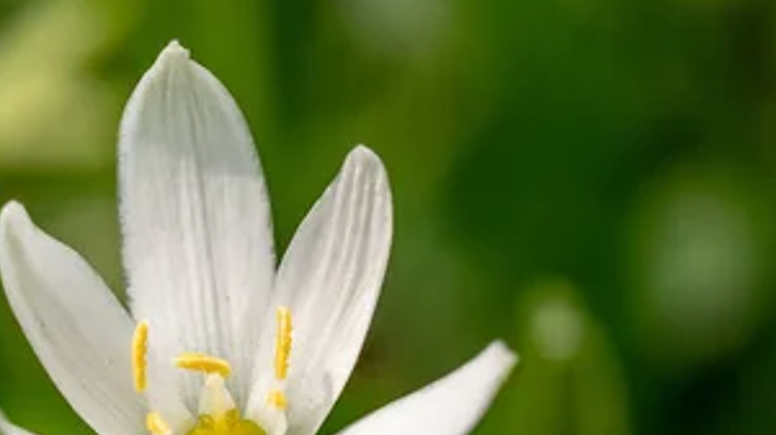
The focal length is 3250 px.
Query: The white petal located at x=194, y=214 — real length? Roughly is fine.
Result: 2 cm.
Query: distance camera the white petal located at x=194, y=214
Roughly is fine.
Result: 17 cm.
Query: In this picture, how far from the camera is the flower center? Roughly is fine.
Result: 18 cm.
